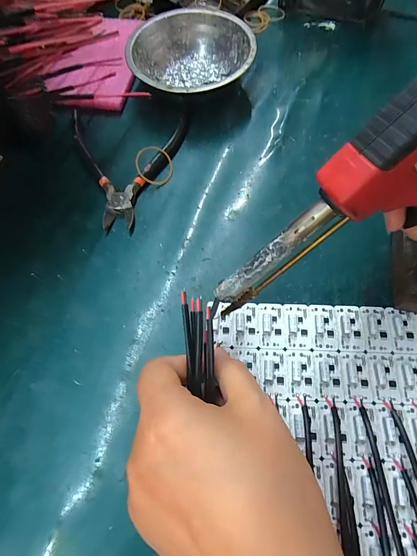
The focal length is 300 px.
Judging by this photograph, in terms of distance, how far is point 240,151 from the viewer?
0.299 metres

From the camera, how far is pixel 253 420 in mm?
139

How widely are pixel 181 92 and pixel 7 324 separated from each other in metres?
0.253

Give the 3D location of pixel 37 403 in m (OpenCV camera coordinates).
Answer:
(-0.123, 0.091, 0.217)

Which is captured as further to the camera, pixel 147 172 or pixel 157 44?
pixel 157 44

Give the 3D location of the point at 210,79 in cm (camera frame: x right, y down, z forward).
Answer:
(0.2, -21.8, 33.0)

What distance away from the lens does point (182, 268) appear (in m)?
0.252

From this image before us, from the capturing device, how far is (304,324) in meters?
0.230

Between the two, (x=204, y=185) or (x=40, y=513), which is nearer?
(x=40, y=513)

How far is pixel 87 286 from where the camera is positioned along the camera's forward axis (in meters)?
0.248

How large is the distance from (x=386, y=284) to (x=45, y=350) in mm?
274

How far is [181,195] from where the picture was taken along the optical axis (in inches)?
11.02

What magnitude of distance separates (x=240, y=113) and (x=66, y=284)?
0.244 m

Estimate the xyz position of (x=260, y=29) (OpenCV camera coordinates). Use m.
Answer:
(0.063, -0.302, 0.364)

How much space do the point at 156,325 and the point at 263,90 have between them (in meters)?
0.274

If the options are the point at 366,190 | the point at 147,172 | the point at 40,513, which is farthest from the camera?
the point at 147,172

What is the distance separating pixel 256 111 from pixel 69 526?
0.381 m

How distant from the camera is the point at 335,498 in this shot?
18.7cm

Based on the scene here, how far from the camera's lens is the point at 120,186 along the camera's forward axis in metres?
0.280

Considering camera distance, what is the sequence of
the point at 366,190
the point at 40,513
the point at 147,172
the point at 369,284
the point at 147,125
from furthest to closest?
the point at 147,125, the point at 147,172, the point at 369,284, the point at 40,513, the point at 366,190

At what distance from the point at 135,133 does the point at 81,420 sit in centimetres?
27.1

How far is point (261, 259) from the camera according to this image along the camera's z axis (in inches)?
6.75

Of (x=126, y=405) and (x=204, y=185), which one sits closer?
(x=126, y=405)
